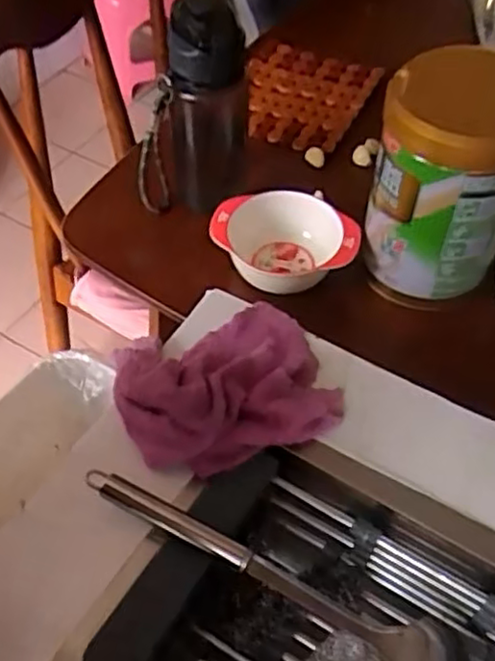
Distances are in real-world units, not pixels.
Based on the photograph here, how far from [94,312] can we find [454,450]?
77.0 cm

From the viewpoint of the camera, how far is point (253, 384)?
52.4 cm

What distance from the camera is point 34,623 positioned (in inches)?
16.95

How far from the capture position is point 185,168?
0.793 m

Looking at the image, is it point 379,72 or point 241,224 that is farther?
point 379,72

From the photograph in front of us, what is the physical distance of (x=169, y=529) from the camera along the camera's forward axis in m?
0.458

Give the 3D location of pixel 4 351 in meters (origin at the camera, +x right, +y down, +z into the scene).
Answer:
(-0.622, 0.054, 1.742)

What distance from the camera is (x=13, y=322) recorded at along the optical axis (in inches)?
69.49

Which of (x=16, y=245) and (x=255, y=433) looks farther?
(x=16, y=245)

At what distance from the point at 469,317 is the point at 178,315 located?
28.5cm

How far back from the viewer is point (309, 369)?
1.812 ft

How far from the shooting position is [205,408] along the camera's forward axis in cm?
48.5

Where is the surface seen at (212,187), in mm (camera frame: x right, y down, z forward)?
(-46, -186, 917)

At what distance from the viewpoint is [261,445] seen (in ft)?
1.639

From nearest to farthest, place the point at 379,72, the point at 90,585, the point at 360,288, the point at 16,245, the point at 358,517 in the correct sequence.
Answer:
the point at 90,585, the point at 358,517, the point at 360,288, the point at 379,72, the point at 16,245

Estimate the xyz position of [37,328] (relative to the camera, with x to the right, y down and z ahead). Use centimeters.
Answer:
(-53.5, -0.4, 173.8)

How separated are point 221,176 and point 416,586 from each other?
1.891ft

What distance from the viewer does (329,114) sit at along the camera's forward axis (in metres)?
0.930

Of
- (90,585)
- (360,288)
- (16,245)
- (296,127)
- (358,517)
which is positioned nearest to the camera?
(90,585)

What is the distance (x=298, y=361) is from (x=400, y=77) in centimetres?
25.6

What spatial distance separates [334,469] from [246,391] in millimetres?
88

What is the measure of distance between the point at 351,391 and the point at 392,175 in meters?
0.198

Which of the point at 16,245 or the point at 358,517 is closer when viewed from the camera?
the point at 358,517
